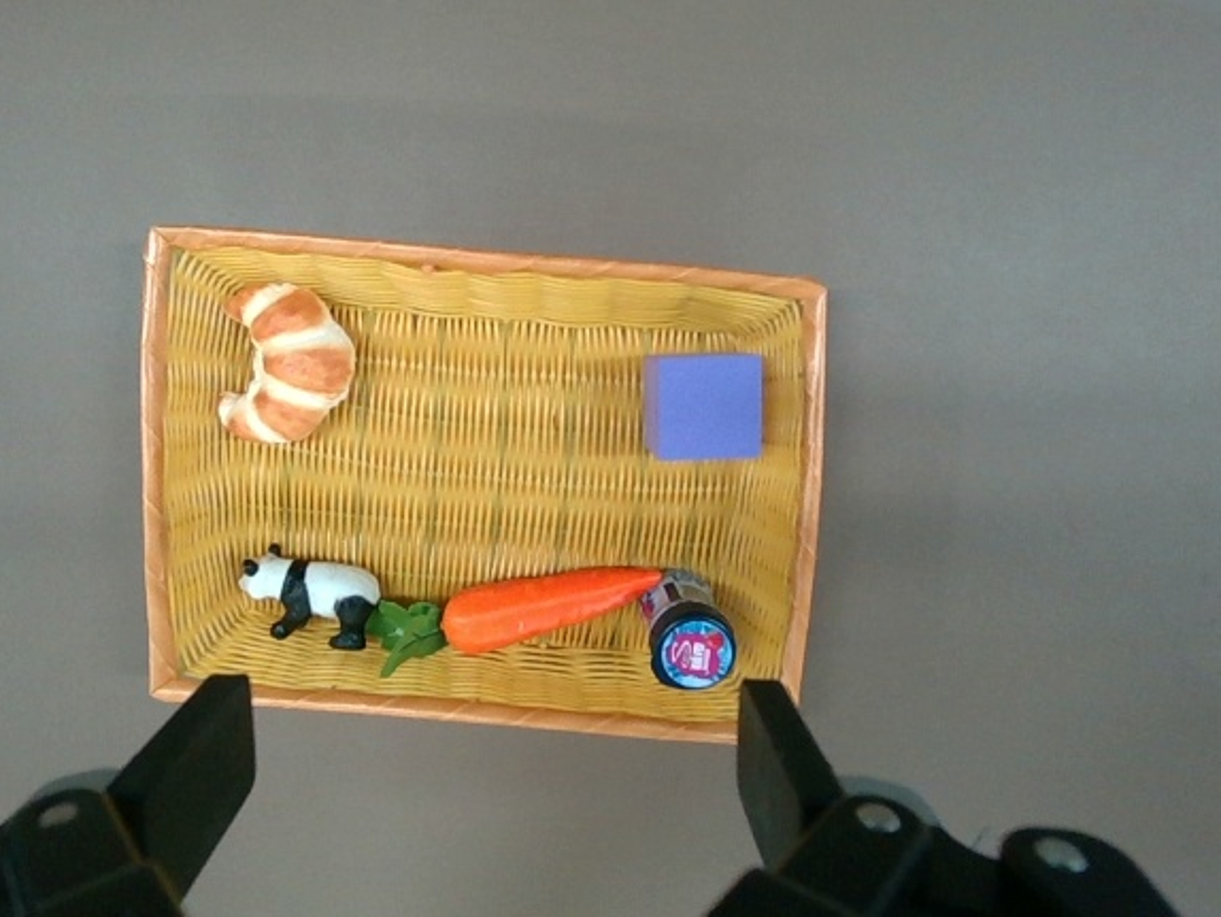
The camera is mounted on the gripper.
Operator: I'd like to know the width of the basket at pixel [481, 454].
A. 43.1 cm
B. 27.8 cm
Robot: B
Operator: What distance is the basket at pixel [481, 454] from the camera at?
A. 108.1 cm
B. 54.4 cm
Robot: B
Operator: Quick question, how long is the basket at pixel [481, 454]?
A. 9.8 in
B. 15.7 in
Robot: B
